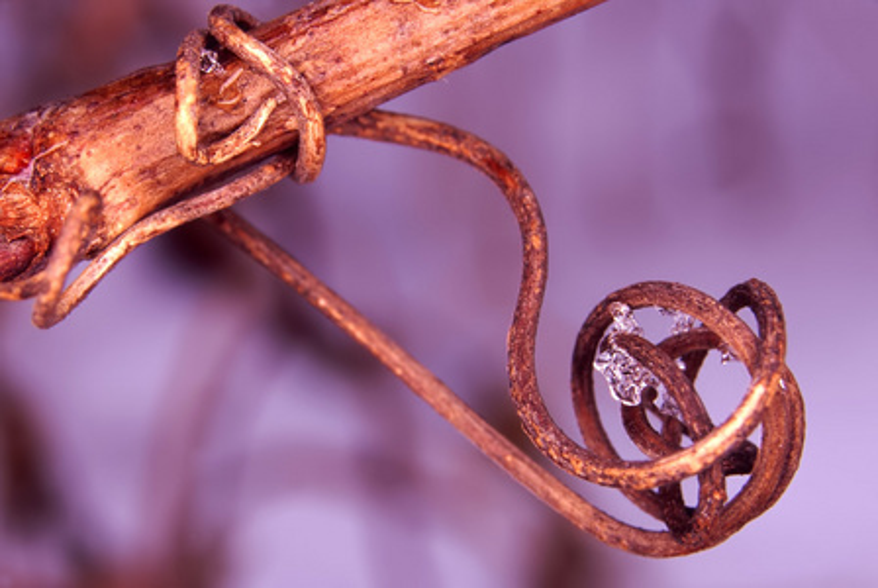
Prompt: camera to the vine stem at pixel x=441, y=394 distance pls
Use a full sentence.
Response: The vine stem at pixel x=441, y=394 appears at a camera distance of 9.7 cm.

